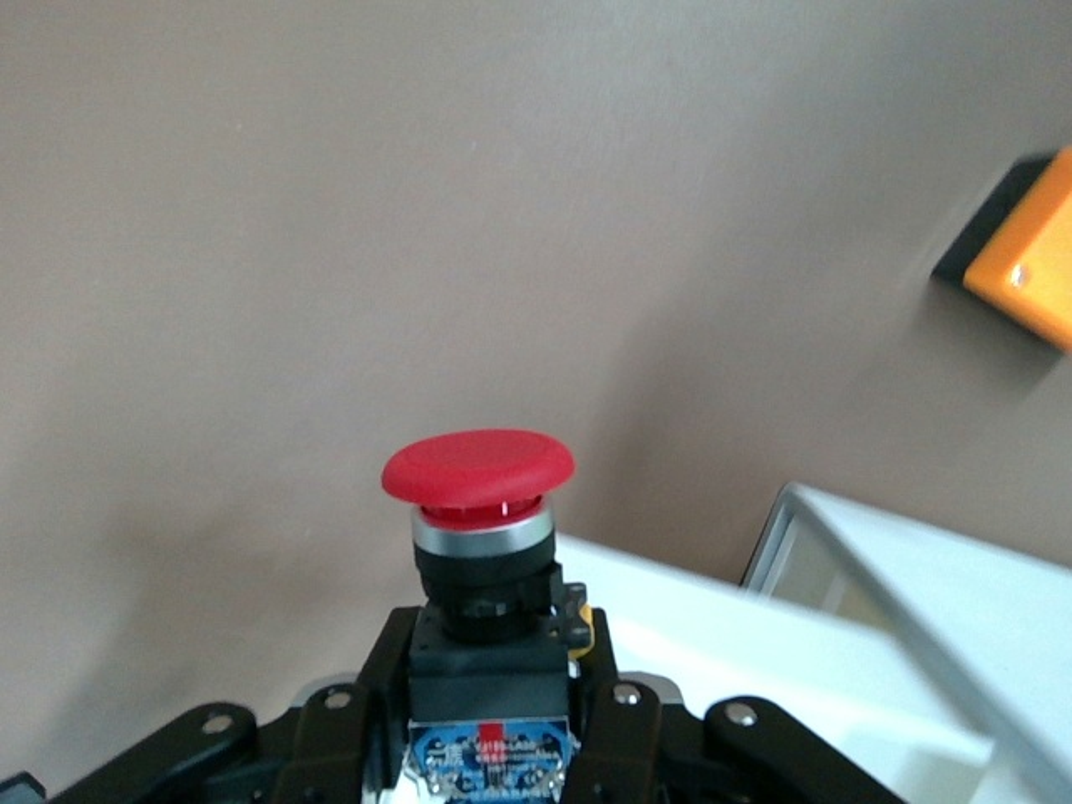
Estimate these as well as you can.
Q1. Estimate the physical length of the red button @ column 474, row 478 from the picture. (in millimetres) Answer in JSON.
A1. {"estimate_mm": 39}

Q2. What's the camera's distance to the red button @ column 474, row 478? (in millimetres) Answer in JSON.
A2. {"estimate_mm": 126}

